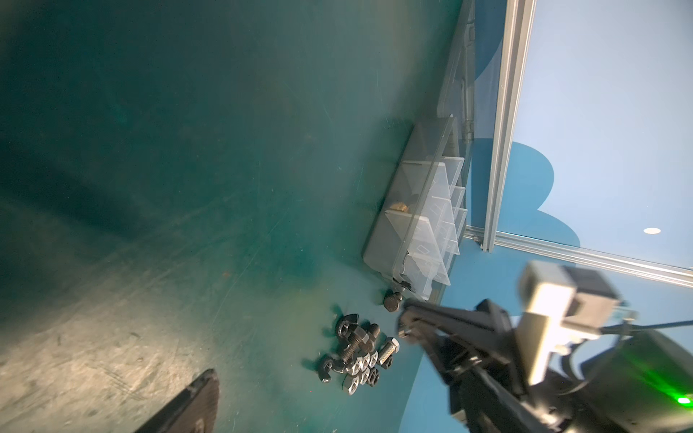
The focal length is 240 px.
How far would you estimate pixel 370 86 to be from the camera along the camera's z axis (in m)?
0.22

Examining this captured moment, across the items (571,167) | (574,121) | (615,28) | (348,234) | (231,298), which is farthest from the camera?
(571,167)

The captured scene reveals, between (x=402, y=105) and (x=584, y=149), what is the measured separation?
0.43m

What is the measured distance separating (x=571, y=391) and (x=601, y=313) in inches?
3.30

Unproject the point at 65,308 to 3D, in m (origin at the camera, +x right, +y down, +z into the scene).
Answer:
(-0.109, 0.030, 0.095)

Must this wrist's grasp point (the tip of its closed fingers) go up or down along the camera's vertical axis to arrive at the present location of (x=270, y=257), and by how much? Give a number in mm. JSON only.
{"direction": "up", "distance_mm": 30}

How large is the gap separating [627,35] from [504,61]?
0.481 feet

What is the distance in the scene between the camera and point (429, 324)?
223 millimetres

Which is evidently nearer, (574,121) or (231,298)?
(231,298)

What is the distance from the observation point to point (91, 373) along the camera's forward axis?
10.6 cm

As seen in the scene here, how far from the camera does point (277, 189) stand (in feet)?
0.54

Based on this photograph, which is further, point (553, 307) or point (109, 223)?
point (553, 307)

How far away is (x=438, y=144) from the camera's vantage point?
0.890 feet

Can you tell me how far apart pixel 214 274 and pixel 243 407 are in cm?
11.3

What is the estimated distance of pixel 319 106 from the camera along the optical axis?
0.18 metres

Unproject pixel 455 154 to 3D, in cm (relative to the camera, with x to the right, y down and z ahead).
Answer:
(15.1, -9.0, 32.5)

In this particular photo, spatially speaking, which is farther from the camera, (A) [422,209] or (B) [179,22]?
(A) [422,209]

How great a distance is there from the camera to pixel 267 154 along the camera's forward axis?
0.15 metres

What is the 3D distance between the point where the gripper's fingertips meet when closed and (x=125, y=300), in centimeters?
10.2

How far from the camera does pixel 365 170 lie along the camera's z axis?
0.805ft

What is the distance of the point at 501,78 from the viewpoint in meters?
0.37

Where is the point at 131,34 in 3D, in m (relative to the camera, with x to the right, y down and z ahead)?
(-0.080, -0.069, 0.092)

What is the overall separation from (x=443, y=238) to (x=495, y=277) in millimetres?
522

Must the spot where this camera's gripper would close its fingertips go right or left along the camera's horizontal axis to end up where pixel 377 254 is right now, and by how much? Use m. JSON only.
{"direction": "right", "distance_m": 0.039}

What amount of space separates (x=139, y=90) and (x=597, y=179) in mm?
728

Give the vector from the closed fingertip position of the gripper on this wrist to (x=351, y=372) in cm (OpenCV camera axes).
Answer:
(1.1, 12.7, 22.1)

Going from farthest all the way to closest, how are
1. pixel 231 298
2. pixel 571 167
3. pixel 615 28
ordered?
pixel 571 167
pixel 615 28
pixel 231 298
